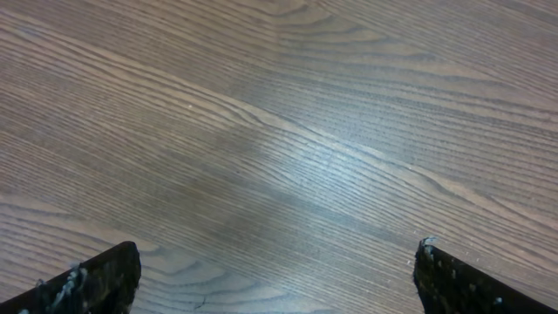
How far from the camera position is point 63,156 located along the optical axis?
0.274 metres

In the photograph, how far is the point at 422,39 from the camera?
30.0 centimetres

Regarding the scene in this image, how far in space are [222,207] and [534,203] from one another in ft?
1.063

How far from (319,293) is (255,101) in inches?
7.91

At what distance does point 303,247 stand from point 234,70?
0.191m

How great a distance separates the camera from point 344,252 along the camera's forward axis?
282mm

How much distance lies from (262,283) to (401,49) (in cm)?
28.0

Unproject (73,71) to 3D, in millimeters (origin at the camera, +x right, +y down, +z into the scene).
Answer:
(-205, -85, 279)

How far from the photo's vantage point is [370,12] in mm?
299

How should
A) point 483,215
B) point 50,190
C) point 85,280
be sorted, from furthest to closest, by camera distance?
point 483,215, point 50,190, point 85,280

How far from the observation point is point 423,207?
0.289 m

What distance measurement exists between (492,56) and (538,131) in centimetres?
9.4

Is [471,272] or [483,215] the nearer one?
[471,272]

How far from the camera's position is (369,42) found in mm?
297

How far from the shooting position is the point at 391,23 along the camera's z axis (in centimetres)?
29.9

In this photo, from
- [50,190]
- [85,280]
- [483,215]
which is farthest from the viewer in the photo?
[483,215]

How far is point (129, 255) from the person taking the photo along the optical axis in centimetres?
9.0

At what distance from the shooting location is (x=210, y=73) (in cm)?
28.6

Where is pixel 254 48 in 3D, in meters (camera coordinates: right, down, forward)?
(-0.026, -0.112, 0.290)

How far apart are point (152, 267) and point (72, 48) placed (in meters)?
0.231

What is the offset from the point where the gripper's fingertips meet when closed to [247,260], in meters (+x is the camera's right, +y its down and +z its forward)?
(-0.031, 0.067, 0.181)

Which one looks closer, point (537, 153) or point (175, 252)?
point (175, 252)

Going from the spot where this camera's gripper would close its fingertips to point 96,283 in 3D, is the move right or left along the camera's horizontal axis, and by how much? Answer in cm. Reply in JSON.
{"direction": "left", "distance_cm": 4.7}

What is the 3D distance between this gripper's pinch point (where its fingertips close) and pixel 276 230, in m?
0.188

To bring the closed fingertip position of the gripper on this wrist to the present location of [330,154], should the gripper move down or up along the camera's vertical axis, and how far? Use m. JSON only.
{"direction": "up", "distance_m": 0.037}

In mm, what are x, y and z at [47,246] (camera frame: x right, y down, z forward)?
(-223, 85, 268)

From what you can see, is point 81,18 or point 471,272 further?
point 81,18
